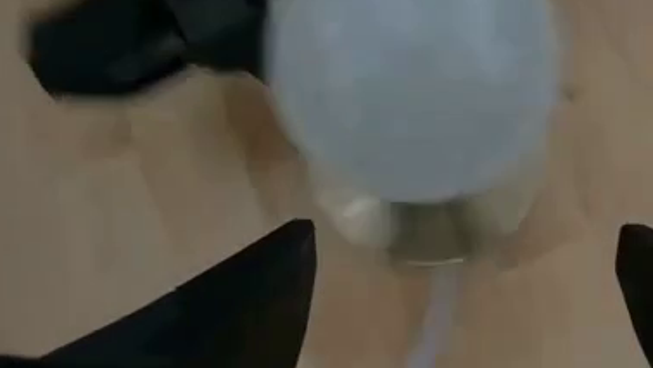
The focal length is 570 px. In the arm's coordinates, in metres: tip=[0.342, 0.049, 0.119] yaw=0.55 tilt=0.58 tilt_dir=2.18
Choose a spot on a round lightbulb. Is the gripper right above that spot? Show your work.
Round lightbulb: pixel (413, 33)
Going straight down, the gripper lands at: (448, 253)
Error right in the picture ≈ -0.010 m
Error up in the picture ≈ 0.037 m
Picture right, in the arm's axes = (cos(yaw), sin(yaw)) = (cos(0.55), sin(0.55)) = (0.853, 0.523)
Picture up, in the arm's axes = (-sin(yaw), cos(yaw)) = (-0.523, 0.853)
Move = error right × picture right + error up × picture up = -0.010 × (0.853, 0.523) + 0.037 × (-0.523, 0.853) = (-0.028, 0.026) m
New position = tip + move = (0.342, 0.049) + (-0.028, 0.026) = (0.314, 0.075) m
Distance to move = √((-0.028)² + 0.026²) = 0.038 m
Lined up (within 0.02 m)? 0.038 ≥ 0.02, so no
